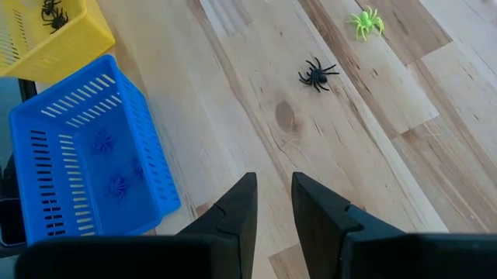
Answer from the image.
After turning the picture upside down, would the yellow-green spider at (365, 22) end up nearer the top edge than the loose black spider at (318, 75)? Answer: No
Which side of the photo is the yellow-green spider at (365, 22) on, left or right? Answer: Right
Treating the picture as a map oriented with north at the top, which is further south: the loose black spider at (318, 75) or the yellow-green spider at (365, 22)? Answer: The loose black spider
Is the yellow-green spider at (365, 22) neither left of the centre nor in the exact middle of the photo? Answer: Yes
